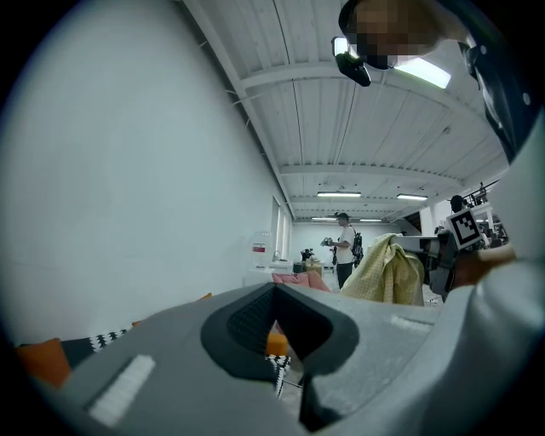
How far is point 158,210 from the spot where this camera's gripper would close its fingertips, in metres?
0.794

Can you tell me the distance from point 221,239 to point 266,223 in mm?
1408

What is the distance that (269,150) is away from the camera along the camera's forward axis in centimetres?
202.3

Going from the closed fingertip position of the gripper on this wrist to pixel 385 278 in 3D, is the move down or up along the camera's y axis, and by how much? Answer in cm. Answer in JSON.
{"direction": "down", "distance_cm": 6.6}

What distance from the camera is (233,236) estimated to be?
4.412 feet

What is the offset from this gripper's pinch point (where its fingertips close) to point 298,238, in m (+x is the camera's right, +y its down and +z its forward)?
(1.015, 0.756, 5.369)

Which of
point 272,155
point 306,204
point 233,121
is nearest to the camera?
point 233,121

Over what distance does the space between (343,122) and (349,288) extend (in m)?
2.172

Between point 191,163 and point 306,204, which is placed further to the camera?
point 306,204

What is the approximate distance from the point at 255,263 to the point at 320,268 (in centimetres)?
374.2

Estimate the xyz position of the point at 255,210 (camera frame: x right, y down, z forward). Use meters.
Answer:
(-0.301, -0.131, 1.943)

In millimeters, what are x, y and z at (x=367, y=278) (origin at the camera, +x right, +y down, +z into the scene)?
(191, 123, 218)

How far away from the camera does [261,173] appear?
7.374 ft

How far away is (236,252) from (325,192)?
2.787 metres

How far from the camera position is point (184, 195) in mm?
740

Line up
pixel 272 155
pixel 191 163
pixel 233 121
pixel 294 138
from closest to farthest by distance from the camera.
pixel 191 163 < pixel 233 121 < pixel 294 138 < pixel 272 155

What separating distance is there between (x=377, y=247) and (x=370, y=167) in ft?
9.830

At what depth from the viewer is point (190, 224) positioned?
0.792 metres

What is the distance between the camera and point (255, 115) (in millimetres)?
1355

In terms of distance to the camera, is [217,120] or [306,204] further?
[306,204]

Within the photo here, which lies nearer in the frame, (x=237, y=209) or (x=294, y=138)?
(x=237, y=209)

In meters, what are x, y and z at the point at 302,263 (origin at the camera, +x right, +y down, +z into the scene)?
(1.053, 1.672, 4.662)

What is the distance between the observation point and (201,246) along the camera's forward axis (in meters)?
0.886

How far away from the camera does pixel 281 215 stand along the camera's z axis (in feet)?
14.899

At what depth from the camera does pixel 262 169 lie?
2306 millimetres

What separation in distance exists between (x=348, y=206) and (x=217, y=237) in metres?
5.007

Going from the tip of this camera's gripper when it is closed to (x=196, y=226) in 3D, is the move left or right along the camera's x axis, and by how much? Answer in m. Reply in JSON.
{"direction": "left", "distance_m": 0.572}
